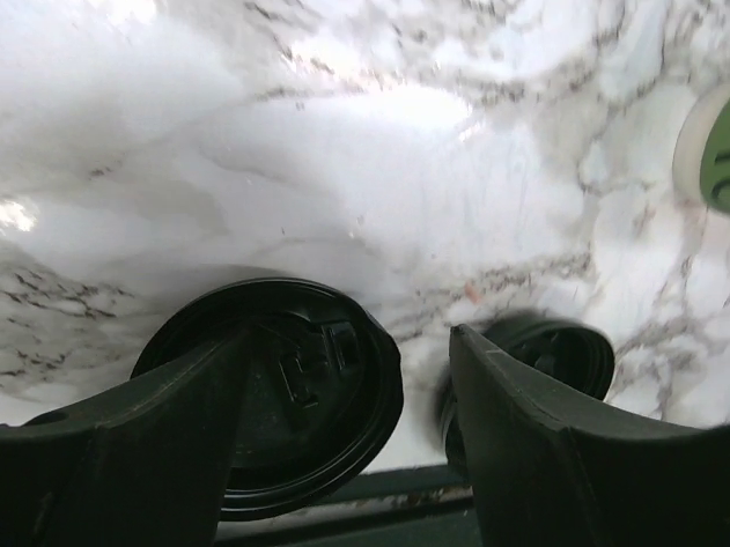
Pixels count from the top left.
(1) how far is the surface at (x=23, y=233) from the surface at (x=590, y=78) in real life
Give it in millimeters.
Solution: Close to 202 mm.
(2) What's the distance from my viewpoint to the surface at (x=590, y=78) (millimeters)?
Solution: Close to 180 mm.
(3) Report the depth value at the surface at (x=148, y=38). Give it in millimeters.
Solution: Around 114 mm.
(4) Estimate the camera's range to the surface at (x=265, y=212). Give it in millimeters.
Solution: Close to 143 mm.
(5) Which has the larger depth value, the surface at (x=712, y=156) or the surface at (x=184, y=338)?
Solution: The surface at (x=712, y=156), it's more distant.
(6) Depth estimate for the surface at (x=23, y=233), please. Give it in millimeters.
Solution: Somewhere near 117 mm.
